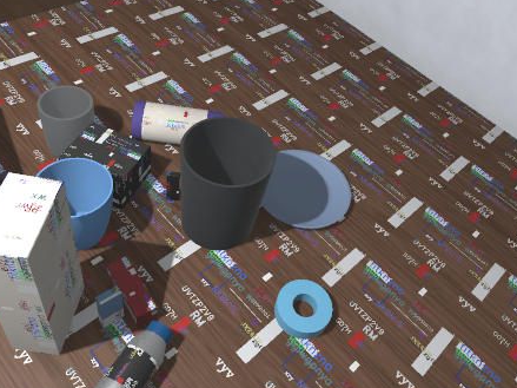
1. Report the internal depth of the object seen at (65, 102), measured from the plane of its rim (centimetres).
7.9
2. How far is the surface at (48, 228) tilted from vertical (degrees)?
1
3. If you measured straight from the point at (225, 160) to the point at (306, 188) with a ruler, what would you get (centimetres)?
15.0
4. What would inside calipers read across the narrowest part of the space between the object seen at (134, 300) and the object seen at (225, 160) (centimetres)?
8.6
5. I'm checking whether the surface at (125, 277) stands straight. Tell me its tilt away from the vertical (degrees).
90
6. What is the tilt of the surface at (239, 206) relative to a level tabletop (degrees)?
87
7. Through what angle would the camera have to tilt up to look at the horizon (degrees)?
51
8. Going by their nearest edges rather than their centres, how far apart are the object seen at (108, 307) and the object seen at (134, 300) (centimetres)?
0.6
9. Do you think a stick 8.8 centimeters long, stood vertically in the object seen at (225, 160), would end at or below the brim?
Yes
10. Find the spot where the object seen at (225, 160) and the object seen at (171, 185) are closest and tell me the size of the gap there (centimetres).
1.0
